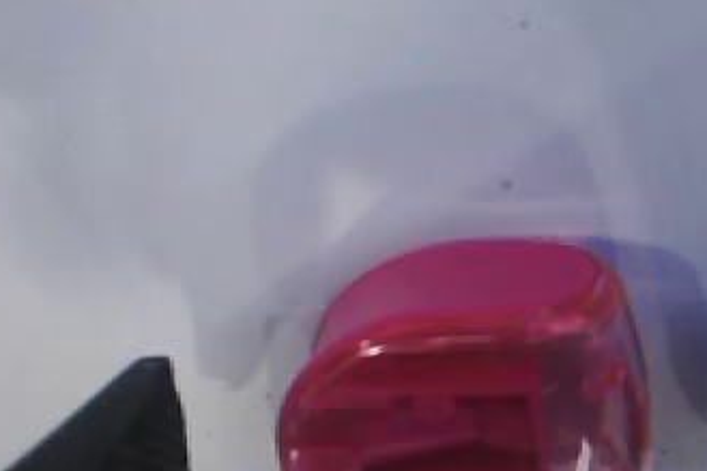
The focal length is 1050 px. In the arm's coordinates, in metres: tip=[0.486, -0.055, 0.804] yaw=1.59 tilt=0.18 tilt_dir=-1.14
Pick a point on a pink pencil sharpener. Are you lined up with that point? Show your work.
Pink pencil sharpener: at (467, 411)
Where the gripper would land: (449, 382)
Gap right in the picture ~ 0.003 m
Gap up in the picture ~ 0.003 m
Picture right, in the arm's axes = (cos(yaw), sin(yaw)) = (cos(1.59), sin(1.59)) = (-0.019, 1.000)
Picture up, in the arm's axes = (-sin(yaw), cos(yaw)) = (-1.000, -0.019)
Move = gap right * picture right + gap up * picture up = 0.003 * (-0.019, 1.000) + 0.003 * (-1.000, -0.019) = (-0.003, 0.003) m
Goal = tip + move = (0.486, -0.055) + (-0.003, 0.003) = (0.483, -0.052) m
Distance to move = sqrt((-0.003)**2 + 0.003**2) = 0.004 m
Lined up (within 0.02 m)? 0.004 < 0.02, so yes
